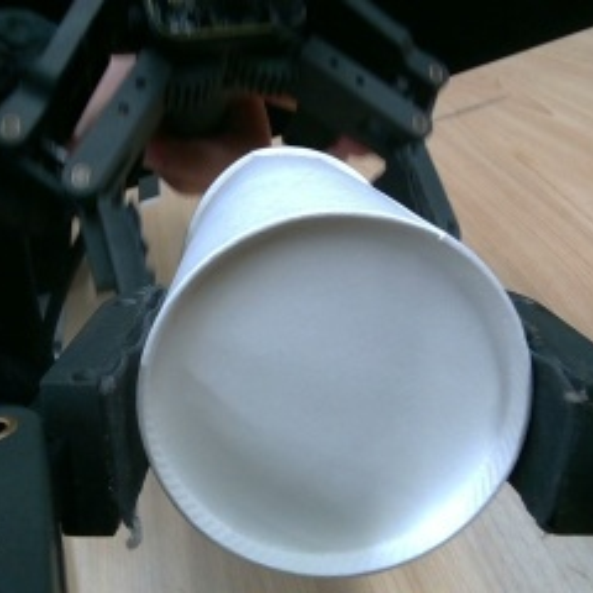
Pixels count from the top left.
the white cup at column 334, row 379 grip opening (cm) = 5.6
distance camera to the white cup at column 334, row 379 (cm) = 7.9
